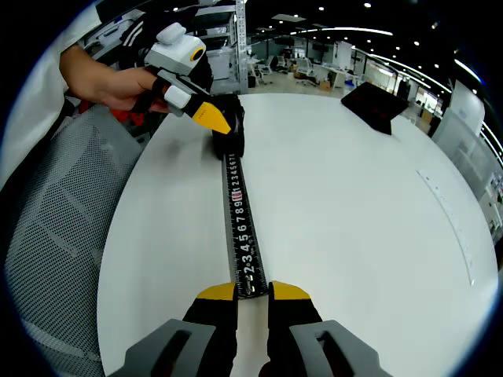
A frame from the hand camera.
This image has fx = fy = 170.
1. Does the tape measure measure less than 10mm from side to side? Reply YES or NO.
NO
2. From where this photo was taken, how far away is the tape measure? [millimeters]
around 152mm
